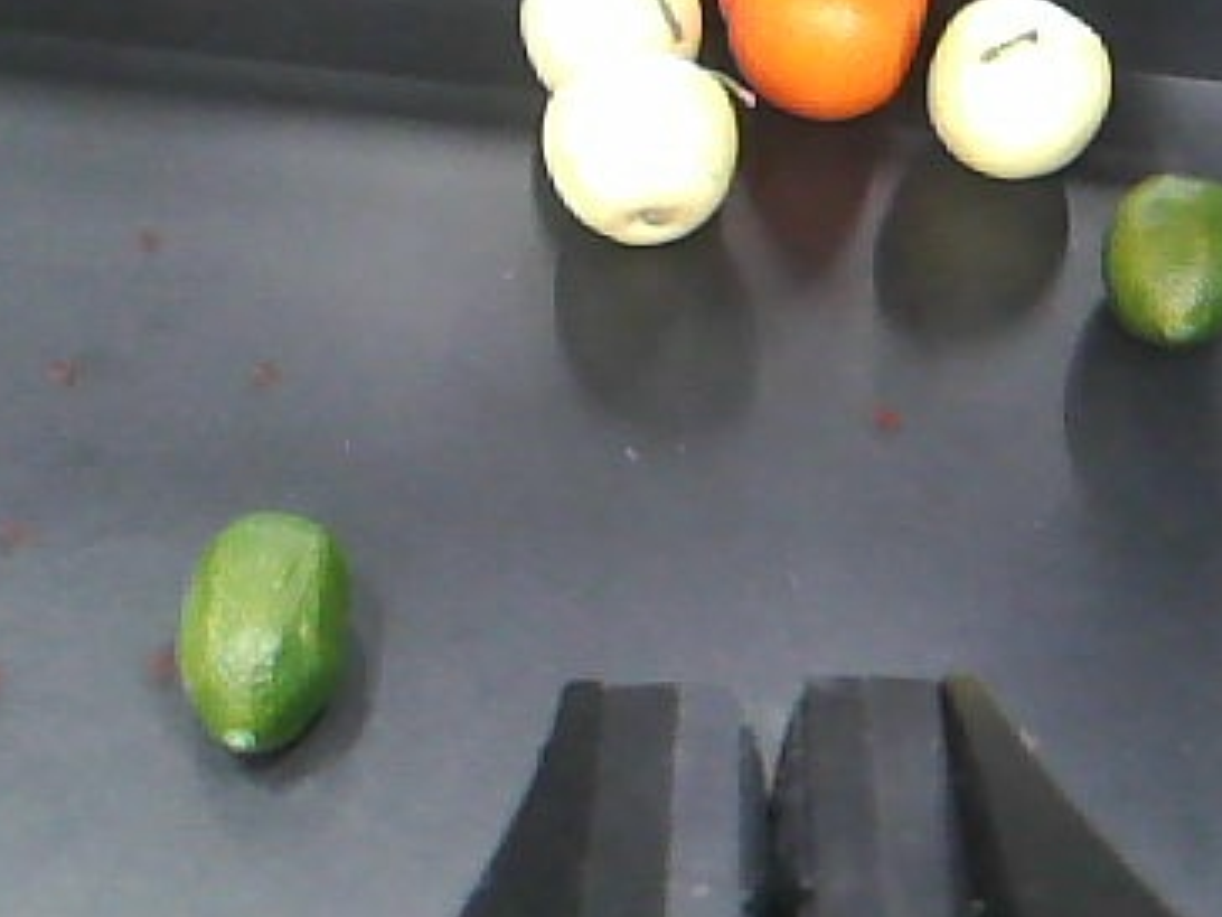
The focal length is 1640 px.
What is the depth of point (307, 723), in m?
0.534
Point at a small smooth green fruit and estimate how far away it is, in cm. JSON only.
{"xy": [1180, 260], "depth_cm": 66.5}
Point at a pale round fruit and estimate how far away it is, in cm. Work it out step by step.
Position in the image: (642, 129)
Edges: (545, 149), (736, 149)
Span in pixels = 736 - 545 = 191 px
Physical span: about 7.9 cm
Distance = focal length * physical span / span in pixels = 1640 * 7.9 / 191 = 67.8 cm
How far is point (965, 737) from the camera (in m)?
0.107
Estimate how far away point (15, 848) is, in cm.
49.6
